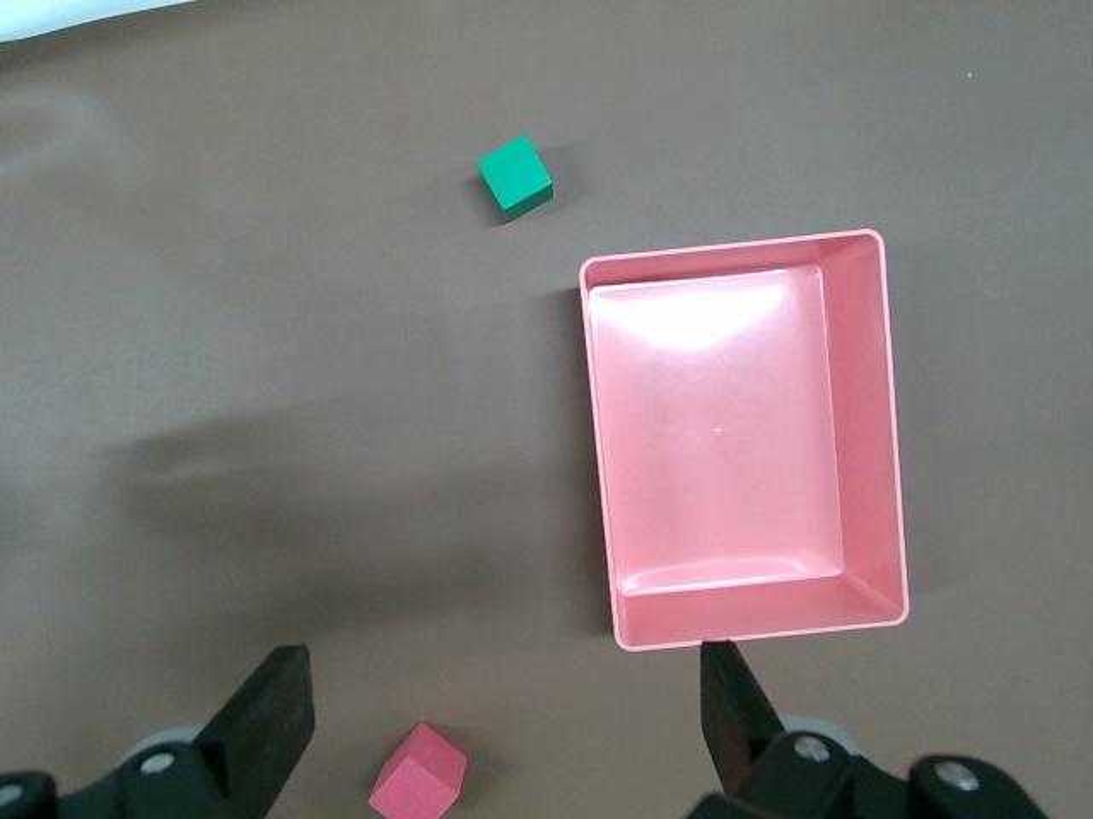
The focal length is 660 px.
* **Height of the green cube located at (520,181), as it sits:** 5 centimetres
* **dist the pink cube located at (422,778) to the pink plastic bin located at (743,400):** 45 centimetres
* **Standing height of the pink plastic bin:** 9 centimetres
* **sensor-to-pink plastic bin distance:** 62 centimetres
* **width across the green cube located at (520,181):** 5 centimetres
